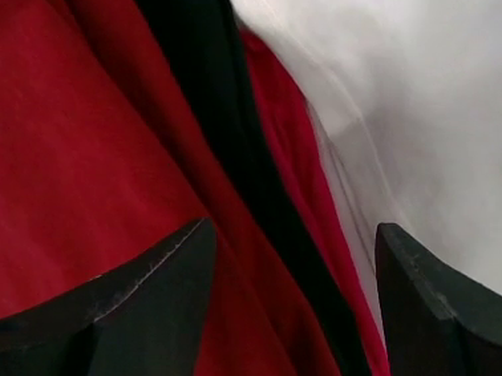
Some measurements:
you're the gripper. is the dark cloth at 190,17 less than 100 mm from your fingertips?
yes
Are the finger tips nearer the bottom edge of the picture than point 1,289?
no
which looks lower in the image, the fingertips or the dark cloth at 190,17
the fingertips
